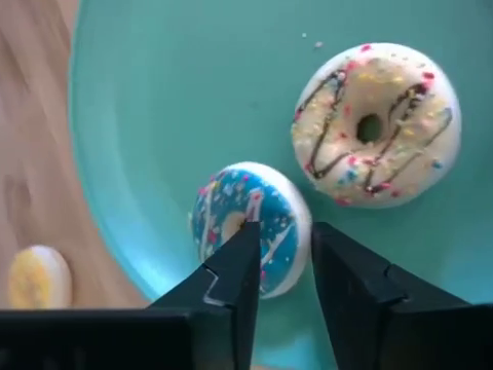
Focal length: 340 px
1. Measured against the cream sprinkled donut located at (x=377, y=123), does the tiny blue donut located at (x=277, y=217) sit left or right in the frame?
Left.
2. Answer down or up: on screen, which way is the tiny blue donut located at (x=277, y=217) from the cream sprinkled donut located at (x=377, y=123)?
Down.
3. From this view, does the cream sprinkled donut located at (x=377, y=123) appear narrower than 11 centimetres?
Yes.
